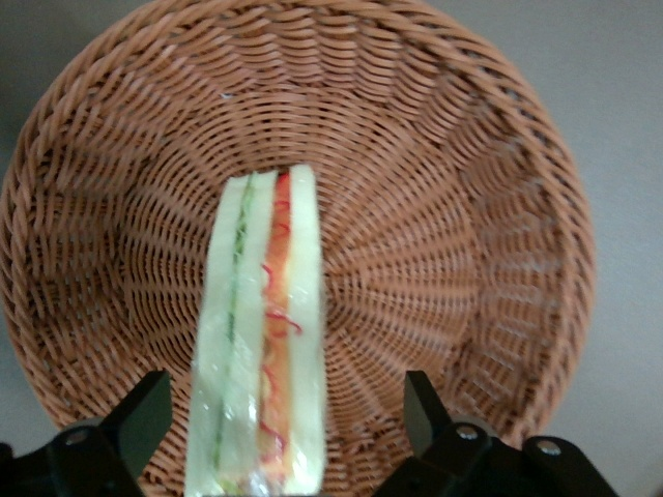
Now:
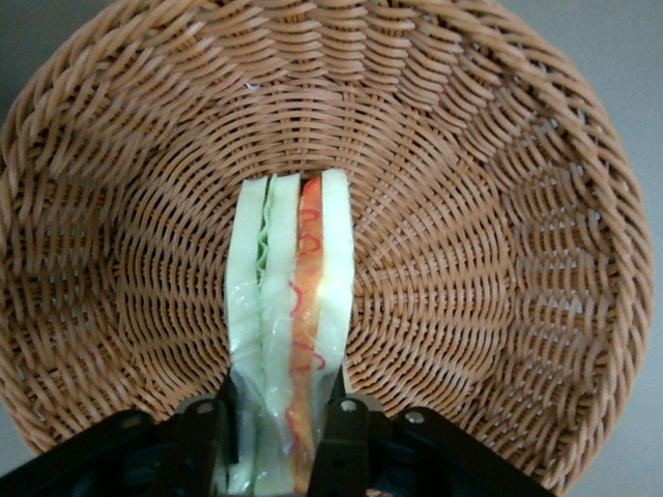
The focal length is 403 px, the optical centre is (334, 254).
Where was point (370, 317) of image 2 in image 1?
[349, 293]
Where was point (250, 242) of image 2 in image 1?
[229, 233]
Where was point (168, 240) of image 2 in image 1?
[165, 239]
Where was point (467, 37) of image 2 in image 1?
[402, 35]
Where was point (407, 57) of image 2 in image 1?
[357, 57]
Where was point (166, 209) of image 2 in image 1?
[161, 212]
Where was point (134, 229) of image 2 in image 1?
[134, 232]
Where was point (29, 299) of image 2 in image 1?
[48, 299]
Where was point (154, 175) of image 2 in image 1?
[148, 182]
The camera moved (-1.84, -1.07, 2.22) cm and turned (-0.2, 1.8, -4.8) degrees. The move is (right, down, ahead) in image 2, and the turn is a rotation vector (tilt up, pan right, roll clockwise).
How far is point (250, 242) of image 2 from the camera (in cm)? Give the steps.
In image 1: (229, 233)
Lens distortion: small
Without the rotation = (229, 233) rotated by (0.2, -1.8, 4.8) degrees = (218, 222)
Parallax in x = 218 - 250 = -32 px
Pixels from centre = 218 - 334 = -116 px
Depth = (focal length · move right - pixels from centre · move ahead) / parallax = (403 · (-1.84) - (-116) · 2.22) / (-32) = (-741.52 - (-257.52)) / (-32) = -484 / (-32) = 15.1 cm
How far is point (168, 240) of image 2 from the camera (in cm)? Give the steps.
In image 1: (165, 239)
Lens distortion: small
Without the rotation = (165, 239) rotated by (0.2, -1.8, 4.8) degrees = (152, 223)
Parallax in y = 223 - 240 = -17 px
Pixels from centre = 223 - 254 = -31 px
Depth = (focal length · move down - pixels from centre · move ahead) / parallax = (403 · (-1.07) - (-31) · 2.22) / (-17) = (-431.21 - (-68.82)) / (-17) = -362.39 / (-17) = 21.3 cm
